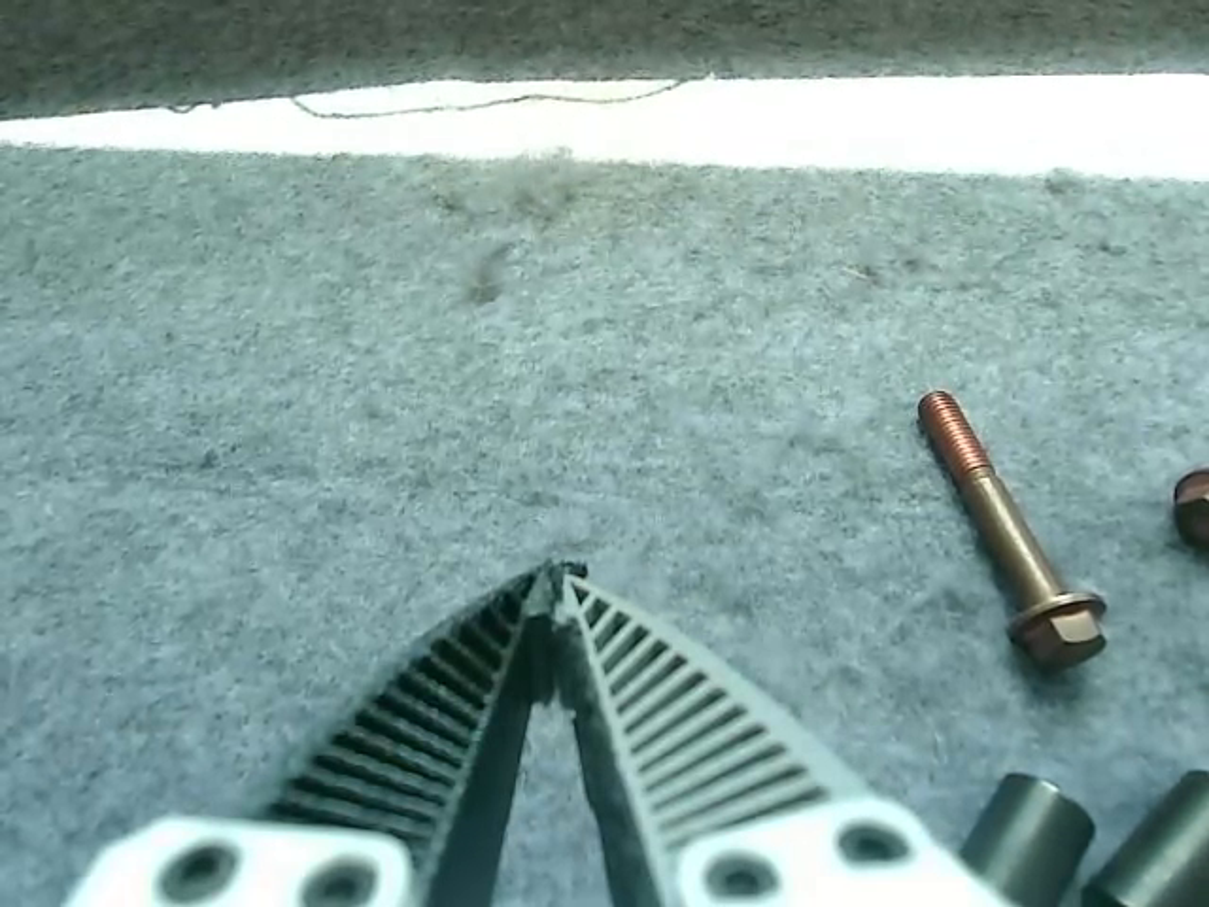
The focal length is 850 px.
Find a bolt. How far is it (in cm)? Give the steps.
Pixel: (1002, 531)
Opposite edges: (927, 443), (1086, 659)
Apparent span = √((1086 − 927)² + (659 − 443)²) = 268 px
True span ≈ 6.7 cm
Depth = focal length × true span ÷ apparent span = 850 × 6.7 ÷ 268 = 21.2 cm
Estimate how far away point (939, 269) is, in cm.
26.3
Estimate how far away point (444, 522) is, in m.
0.223
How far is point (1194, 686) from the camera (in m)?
0.186
